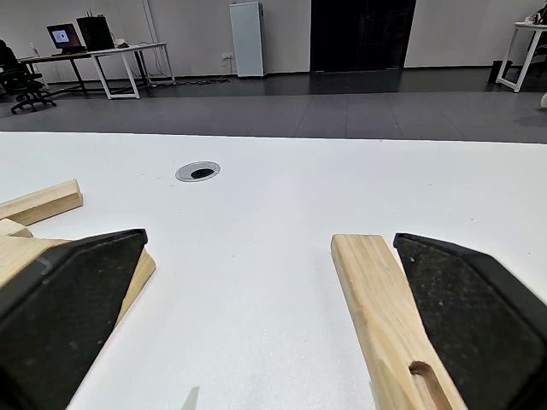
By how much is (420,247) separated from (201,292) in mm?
150

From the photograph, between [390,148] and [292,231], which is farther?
[390,148]

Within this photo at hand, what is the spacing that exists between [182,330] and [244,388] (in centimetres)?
5.4

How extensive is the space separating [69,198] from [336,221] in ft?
0.94

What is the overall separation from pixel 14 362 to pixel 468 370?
9.5 centimetres

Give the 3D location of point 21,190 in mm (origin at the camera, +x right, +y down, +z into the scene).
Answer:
(-323, -38, 330)

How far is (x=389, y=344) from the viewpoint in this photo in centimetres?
12.9

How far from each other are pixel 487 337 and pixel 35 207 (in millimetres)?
364

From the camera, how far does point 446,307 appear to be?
2.77 inches

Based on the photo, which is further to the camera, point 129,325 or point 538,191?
point 538,191

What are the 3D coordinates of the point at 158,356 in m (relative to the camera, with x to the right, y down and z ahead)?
(-0.067, 0.080, 0.152)

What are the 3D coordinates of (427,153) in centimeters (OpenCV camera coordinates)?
(20.7, -9.0, 34.7)

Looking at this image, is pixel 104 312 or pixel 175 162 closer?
pixel 104 312

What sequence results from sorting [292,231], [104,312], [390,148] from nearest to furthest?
[104,312]
[292,231]
[390,148]

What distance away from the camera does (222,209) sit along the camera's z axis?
27.1 cm

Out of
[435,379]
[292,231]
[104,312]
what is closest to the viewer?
[104,312]

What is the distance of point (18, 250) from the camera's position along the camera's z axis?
0.19m

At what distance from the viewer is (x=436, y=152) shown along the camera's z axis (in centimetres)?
34.8

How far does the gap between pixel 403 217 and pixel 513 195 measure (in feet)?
0.41

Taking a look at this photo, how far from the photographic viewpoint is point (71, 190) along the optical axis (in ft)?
0.95

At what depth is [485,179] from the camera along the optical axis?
0.29m

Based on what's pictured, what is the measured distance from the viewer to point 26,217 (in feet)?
0.87

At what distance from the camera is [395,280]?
0.526ft
